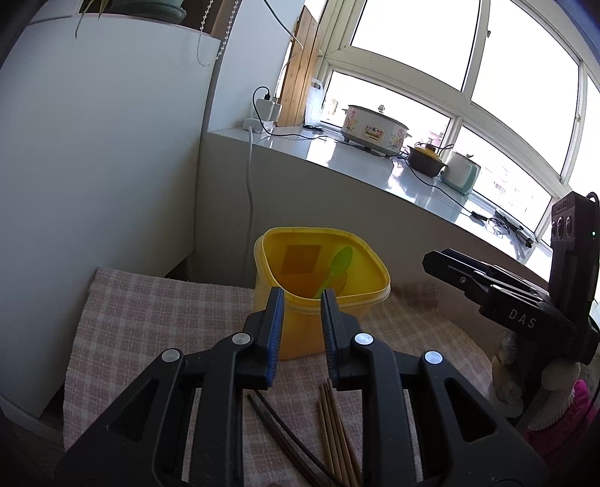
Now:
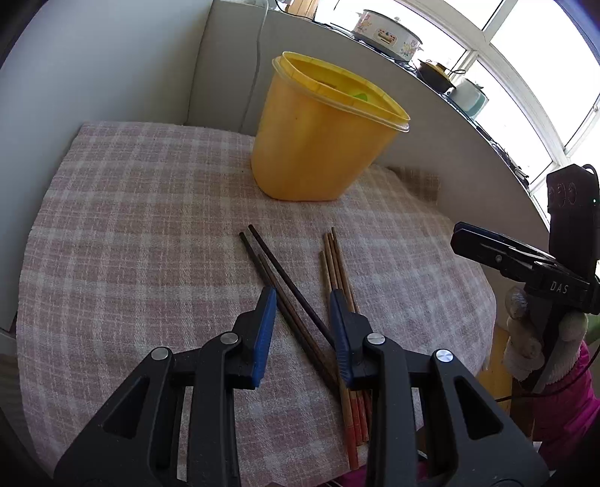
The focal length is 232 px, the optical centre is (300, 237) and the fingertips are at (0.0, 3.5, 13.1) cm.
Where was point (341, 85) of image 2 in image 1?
[326, 242]
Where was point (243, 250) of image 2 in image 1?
[251, 408]
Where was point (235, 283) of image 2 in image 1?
[246, 433]
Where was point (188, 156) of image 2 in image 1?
[196, 320]
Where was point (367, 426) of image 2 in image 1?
out of view
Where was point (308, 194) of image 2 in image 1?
[305, 349]
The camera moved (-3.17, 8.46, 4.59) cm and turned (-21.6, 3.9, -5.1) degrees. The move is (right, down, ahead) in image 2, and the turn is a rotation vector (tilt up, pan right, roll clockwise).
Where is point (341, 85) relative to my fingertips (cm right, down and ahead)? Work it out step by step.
In image 1: (326, 242)
Lens distortion: too large to triangulate
Depth by eye ≈ 23.4 cm
Right of the camera ≈ 5.0 cm
Down from the camera ≈ -18.5 cm
From the fingertips = (right, down, depth) - fingertips = (5.0, -18.5, 23.4) - (0.0, 3.5, 13.1) = (5.0, -22.0, 10.3) cm
Between the fingers? no
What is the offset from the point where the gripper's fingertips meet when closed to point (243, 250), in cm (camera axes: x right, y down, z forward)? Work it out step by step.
In image 1: (251, 408)
Lens distortion: too large to triangulate
Depth by eye ≈ 20.2 cm
Right of the camera ≈ -5.1 cm
Down from the camera ≈ 1.2 cm
From the fingertips = (right, down, depth) - fingertips = (-5.1, 1.2, 20.2) - (0.0, 3.5, 13.1) = (-5.1, -2.3, 7.1) cm
Between the fingers? no
